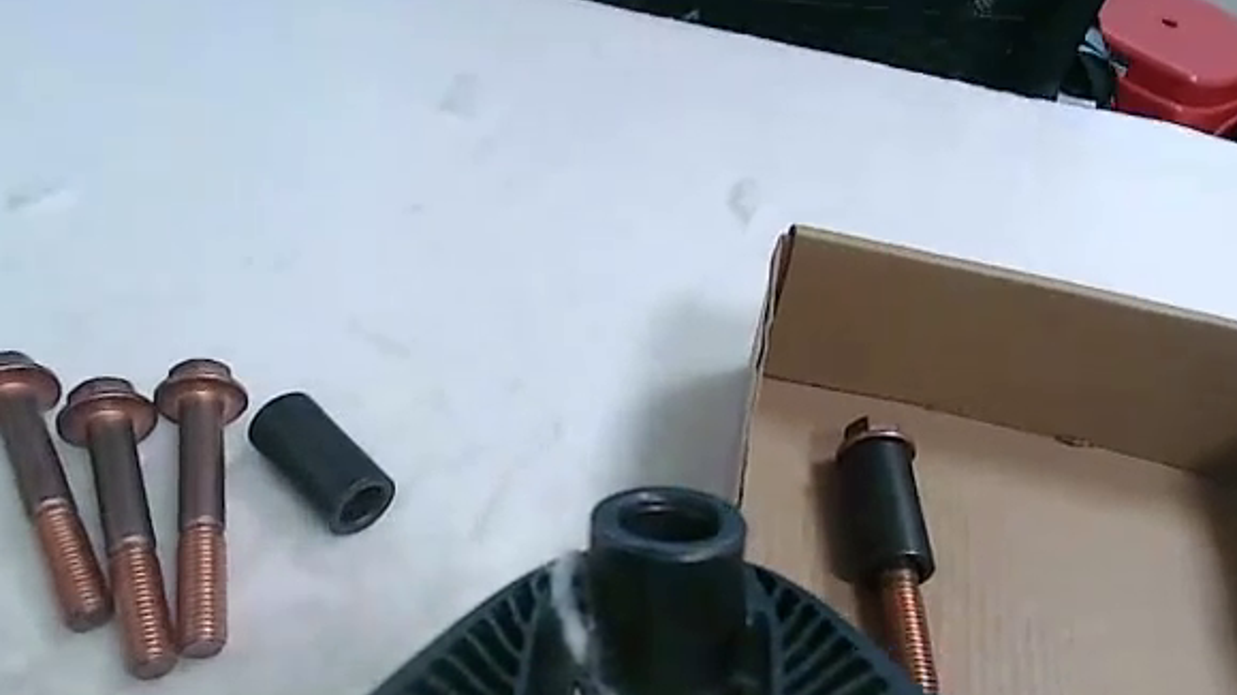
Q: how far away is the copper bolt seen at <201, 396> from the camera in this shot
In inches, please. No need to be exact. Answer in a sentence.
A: The copper bolt seen at <201, 396> appears at a camera distance of 10 inches.
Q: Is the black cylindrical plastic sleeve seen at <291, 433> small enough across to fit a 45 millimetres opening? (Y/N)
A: Y
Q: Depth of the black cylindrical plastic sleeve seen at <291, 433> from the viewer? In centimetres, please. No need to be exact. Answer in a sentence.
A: In this image, the depth of the black cylindrical plastic sleeve seen at <291, 433> is roughly 25 centimetres.
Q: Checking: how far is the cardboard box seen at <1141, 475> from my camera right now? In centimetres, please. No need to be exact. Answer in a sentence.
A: Measured from the camera, the cardboard box seen at <1141, 475> is 31 centimetres away.
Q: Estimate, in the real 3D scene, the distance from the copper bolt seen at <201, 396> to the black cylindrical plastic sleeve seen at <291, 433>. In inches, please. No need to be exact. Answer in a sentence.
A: The copper bolt seen at <201, 396> and the black cylindrical plastic sleeve seen at <291, 433> sit about 1 inch from each other.
